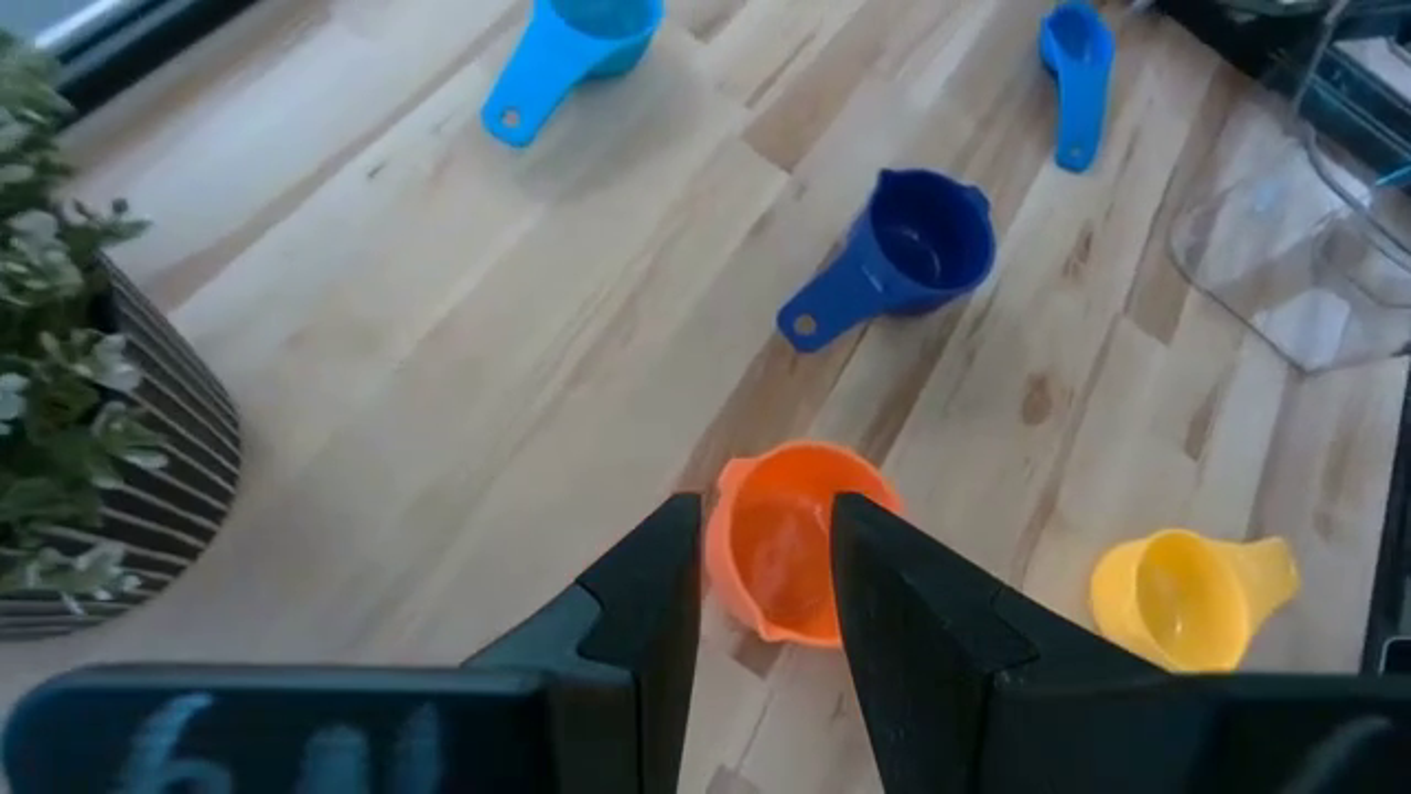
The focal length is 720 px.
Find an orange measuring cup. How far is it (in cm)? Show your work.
Pixel: (766, 530)
Endpoints: (751, 625), (831, 446)
Apparent size = sqrt((831 - 751)^2 + (625 - 446)^2) = 196 px
Physical size: about 8.6 cm
Depth = focal length * physical size / apparent size = 720 * 8.6 / 196 = 31.6 cm
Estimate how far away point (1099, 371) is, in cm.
44.6
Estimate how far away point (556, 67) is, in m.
0.370
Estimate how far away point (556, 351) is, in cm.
35.4
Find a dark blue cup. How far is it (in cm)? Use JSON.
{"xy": [938, 212], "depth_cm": 40.8}
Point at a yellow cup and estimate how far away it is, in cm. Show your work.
Pixel: (1187, 592)
Endpoints: (1092, 592), (1274, 609)
Apparent size = sqrt((1274 - 1092)^2 + (609 - 592)^2) = 183 px
Physical size: about 9.2 cm
Depth = focal length * physical size / apparent size = 720 * 9.2 / 183 = 36.2 cm
